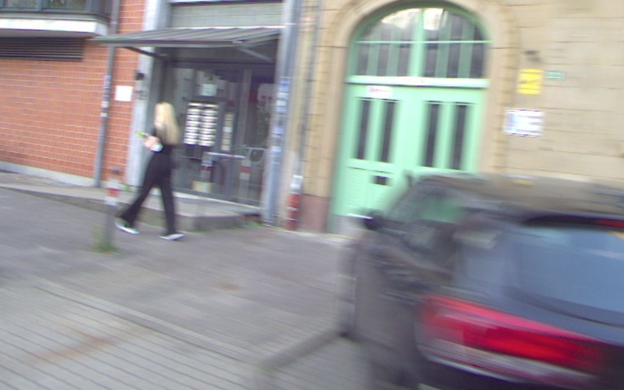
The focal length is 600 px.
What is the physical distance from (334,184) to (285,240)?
1.48 m

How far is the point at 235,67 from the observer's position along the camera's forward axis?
1106 centimetres

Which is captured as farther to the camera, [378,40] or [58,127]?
[58,127]

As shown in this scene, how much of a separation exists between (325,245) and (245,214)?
1775 millimetres

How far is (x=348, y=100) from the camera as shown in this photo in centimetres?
977

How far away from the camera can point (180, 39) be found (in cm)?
963

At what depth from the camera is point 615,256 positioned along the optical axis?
217 centimetres

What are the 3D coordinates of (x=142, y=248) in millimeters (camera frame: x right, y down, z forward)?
(-2012, 610, 7066)

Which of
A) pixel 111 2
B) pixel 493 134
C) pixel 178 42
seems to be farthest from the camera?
pixel 111 2

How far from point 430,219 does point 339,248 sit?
5.69 m

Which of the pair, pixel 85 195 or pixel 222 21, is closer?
pixel 85 195

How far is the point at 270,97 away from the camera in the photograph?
1271 centimetres

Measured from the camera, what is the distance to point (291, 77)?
1000cm

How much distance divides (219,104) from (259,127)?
6.93ft

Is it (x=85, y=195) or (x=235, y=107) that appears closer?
(x=85, y=195)

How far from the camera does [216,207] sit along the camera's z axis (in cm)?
1022

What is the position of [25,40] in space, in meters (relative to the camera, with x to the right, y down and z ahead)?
(-6.73, -3.47, 13.78)

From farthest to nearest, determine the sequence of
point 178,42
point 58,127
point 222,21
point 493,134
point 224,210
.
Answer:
point 58,127
point 222,21
point 224,210
point 178,42
point 493,134

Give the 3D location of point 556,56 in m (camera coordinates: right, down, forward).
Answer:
(3.10, -1.68, 7.57)

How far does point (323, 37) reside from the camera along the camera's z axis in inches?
383

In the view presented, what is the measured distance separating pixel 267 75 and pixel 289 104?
99 cm

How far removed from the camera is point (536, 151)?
806 centimetres

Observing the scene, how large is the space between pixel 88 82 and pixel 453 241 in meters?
11.7
